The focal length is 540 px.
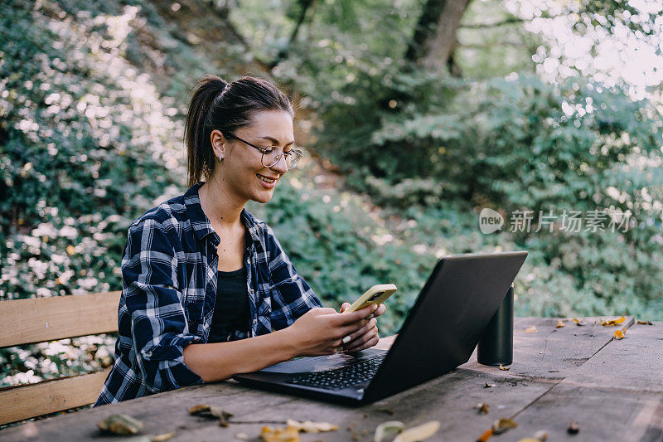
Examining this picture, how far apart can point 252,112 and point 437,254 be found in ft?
12.0

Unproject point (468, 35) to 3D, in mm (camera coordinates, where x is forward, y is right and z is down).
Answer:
(9312, 2370, -3208)

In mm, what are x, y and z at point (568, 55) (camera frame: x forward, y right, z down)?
(5461, 2406, -1671)

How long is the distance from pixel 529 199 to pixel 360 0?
4.46m

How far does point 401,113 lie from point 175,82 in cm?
268

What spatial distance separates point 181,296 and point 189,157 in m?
0.68

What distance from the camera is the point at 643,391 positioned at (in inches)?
47.3

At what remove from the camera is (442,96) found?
6586 mm

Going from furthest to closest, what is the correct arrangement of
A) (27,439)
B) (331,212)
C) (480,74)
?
1. (480,74)
2. (331,212)
3. (27,439)

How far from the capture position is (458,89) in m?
6.71

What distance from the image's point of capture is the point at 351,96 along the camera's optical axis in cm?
687

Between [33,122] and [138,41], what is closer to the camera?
[33,122]

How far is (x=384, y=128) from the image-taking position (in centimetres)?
636

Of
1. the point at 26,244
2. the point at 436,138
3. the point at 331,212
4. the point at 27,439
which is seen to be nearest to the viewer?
the point at 27,439

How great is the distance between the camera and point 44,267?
3090 millimetres

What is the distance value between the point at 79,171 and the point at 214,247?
2.46 metres

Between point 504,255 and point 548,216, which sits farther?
point 548,216

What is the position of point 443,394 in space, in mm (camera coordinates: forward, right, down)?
(1222, 255, 393)

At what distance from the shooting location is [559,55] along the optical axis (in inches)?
219

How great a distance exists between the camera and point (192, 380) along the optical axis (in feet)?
4.31

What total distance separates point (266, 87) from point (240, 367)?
0.98m

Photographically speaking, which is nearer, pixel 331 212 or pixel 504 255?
pixel 504 255

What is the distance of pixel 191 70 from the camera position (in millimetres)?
6211
